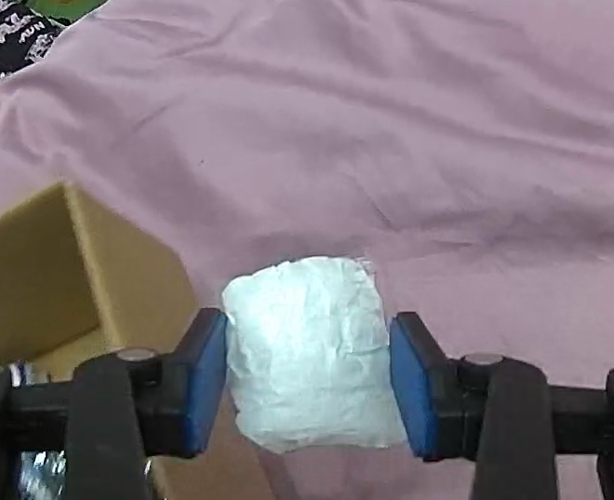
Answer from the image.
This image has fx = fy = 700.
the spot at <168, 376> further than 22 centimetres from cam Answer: No
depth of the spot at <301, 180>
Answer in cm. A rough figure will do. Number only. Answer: 29
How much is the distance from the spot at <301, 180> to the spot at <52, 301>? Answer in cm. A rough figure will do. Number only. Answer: 12
